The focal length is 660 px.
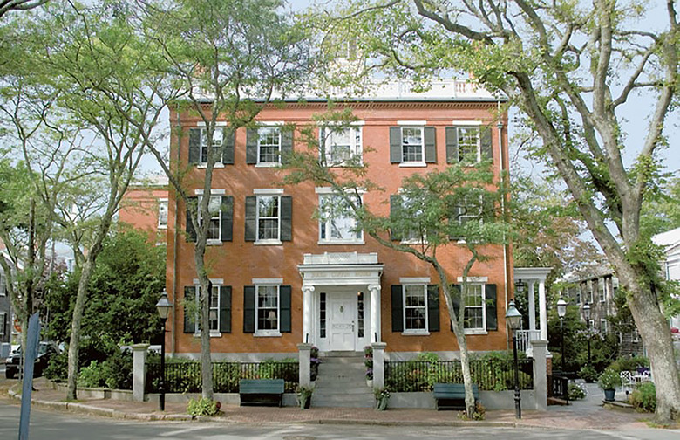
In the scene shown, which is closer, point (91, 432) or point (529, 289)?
point (91, 432)

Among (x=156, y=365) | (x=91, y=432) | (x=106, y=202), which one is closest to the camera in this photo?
(x=91, y=432)

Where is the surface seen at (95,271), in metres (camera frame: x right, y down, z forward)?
(-10.18, 2.16, 27.36)

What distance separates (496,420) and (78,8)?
15.0 m

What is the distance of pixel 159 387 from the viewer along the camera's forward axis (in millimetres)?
20625

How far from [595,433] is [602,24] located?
10.1 metres

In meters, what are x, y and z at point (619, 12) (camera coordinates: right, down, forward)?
(7.32, -5.42, 17.22)

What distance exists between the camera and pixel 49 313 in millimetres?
29312

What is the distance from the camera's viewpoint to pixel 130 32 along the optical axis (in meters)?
17.5

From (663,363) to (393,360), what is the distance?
983 centimetres

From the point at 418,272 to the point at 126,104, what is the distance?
12.0 meters

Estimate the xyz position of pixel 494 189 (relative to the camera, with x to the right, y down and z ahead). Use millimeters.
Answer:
(5806, -1161, 24672)

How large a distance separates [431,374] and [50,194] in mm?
15972

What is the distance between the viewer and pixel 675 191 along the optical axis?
18.5 meters

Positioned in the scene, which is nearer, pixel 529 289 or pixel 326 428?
pixel 326 428

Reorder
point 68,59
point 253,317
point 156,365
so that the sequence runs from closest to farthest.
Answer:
point 68,59 → point 156,365 → point 253,317

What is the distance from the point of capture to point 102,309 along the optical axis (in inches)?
1051

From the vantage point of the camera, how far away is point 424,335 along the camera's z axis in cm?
2461

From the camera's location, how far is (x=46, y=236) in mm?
23734

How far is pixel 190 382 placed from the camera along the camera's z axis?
67.2 ft

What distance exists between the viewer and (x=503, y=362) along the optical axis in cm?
2045

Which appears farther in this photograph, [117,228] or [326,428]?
[117,228]

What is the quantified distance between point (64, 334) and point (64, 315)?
0.87 metres
